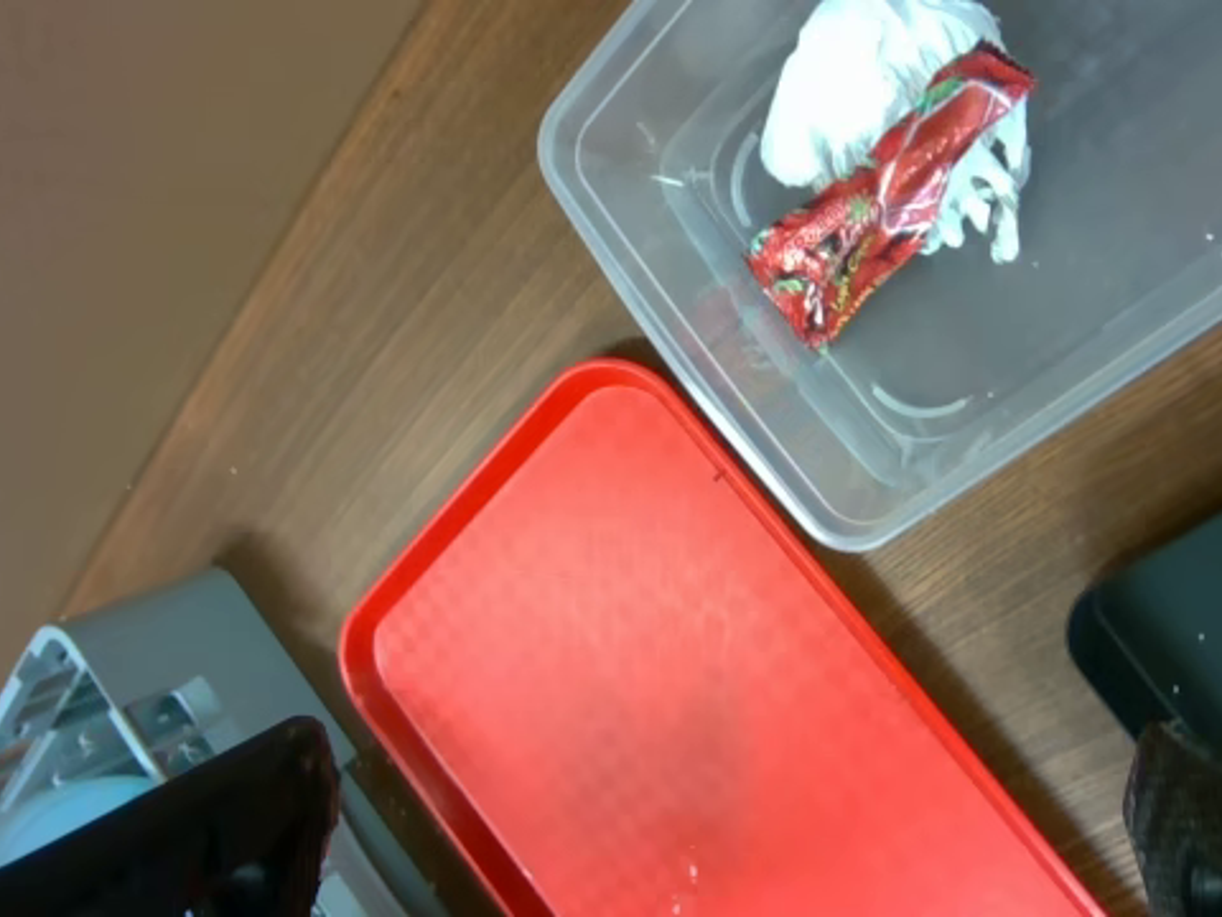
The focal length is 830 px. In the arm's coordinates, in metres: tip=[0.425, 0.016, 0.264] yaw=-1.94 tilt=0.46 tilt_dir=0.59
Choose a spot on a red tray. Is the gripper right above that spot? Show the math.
Red tray: pixel (678, 752)
Going straight down, the gripper lands at: (950, 480)
Gap right in the image ≈ -0.144 m
Gap up in the image ≈ -0.174 m
Image right, in the arm's axes = (cos(yaw), sin(yaw)) = (cos(-1.94), sin(-1.94)) = (-0.361, -0.933)
Image up, in the arm's axes = (-sin(yaw), cos(yaw)) = (0.933, -0.361)
Move = gap right * image right + gap up * image up = -0.144 * (-0.361, -0.933) + (-0.174) * (0.933, -0.361) = (-0.110, 0.197) m
Target = tip + move = (0.425, 0.016) + (-0.110, 0.197) = (0.315, 0.213) m
Length of the move = sqrt((-0.110)^2 + 0.197^2) = 0.226 m
Lined up (within 0.02 m)? 0.226 >= 0.02, so no
